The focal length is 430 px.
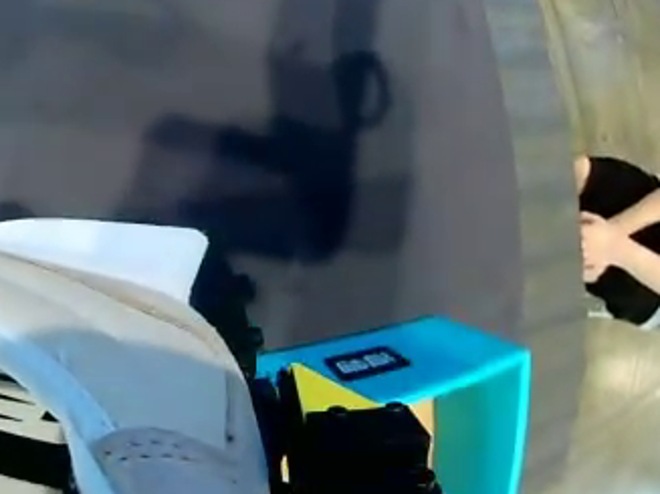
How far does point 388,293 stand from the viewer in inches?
15.81

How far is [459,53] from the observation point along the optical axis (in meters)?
0.420

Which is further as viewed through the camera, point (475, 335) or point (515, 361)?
point (475, 335)

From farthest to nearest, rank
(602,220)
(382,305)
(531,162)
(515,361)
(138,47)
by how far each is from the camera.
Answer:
(602,220), (531,162), (382,305), (138,47), (515,361)

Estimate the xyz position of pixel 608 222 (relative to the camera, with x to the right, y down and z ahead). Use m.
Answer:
(0.611, -0.034, 0.784)

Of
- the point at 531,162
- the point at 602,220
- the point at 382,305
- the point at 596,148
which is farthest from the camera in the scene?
the point at 596,148

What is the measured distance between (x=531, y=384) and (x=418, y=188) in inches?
11.49

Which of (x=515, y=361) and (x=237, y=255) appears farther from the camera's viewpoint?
(x=237, y=255)

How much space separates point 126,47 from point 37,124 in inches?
4.22

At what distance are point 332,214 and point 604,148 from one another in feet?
5.768

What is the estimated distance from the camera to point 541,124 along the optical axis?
1.502ft

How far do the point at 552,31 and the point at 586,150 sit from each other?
51.7 cm

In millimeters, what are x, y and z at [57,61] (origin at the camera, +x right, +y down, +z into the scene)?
(-241, -166, 299)

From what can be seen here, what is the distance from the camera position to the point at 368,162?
39.0 centimetres

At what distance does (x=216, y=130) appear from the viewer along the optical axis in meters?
0.348

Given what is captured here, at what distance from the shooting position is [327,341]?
384mm

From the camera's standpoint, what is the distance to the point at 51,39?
29.5cm

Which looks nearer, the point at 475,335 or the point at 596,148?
the point at 475,335

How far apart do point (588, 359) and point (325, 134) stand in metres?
1.813

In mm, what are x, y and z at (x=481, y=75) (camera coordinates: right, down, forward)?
(176, -183, 429)

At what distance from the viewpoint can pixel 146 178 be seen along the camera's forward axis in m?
0.332

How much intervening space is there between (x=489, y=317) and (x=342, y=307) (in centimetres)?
17.4

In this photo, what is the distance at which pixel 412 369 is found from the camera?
0.292 metres
